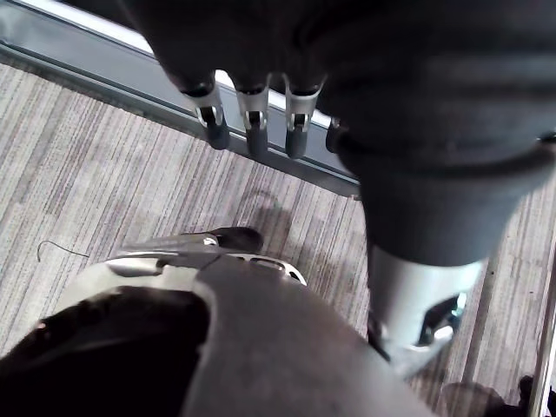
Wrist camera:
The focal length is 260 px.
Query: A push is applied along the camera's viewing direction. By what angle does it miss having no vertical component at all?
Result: 80°
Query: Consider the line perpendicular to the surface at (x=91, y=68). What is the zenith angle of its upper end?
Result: 7°
